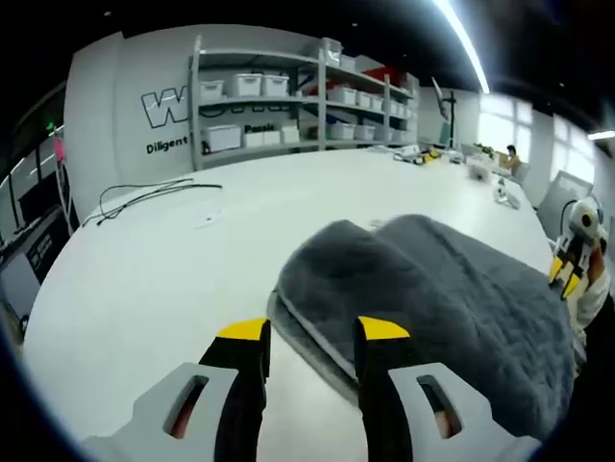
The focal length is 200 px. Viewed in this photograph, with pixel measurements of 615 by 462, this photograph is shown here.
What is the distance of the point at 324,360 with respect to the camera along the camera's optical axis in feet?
0.429

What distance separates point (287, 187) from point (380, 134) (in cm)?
356.5

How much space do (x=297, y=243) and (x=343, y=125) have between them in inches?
116.24

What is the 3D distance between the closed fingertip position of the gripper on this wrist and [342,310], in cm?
4.5

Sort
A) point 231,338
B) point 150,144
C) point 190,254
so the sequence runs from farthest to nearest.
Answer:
point 150,144, point 190,254, point 231,338

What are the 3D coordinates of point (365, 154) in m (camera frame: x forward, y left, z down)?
(1.085, -0.312, -0.438)

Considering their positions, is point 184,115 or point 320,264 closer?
point 320,264

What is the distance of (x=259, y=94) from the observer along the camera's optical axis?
5.777ft

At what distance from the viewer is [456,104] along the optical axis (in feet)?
11.851

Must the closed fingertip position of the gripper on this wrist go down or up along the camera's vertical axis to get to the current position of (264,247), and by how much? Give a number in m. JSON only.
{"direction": "up", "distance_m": 0.028}

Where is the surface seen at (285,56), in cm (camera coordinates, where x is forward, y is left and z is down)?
(162.2, 28.0, -192.0)

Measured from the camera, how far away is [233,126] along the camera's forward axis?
1.912 metres

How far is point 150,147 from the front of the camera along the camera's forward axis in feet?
5.402

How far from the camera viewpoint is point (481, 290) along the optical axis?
0.526ft

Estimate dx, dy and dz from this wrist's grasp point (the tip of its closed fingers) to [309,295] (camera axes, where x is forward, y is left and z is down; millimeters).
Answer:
(45, -1, 4)

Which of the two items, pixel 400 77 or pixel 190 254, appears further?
pixel 400 77

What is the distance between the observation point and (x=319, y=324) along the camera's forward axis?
0.149 m

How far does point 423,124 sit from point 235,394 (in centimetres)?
595.4

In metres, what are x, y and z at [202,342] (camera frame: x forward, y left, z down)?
(0.137, 0.093, 0.095)

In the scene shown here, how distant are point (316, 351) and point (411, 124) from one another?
526.8cm

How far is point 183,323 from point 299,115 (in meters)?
3.105

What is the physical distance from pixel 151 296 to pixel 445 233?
411mm

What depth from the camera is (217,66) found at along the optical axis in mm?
1626

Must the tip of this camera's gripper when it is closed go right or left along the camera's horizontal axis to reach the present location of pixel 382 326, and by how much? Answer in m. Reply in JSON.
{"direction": "right", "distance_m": 0.039}

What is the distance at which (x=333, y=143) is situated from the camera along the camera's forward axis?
2.578 meters

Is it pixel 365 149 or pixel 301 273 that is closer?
pixel 301 273

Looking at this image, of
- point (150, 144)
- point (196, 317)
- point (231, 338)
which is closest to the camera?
point (231, 338)
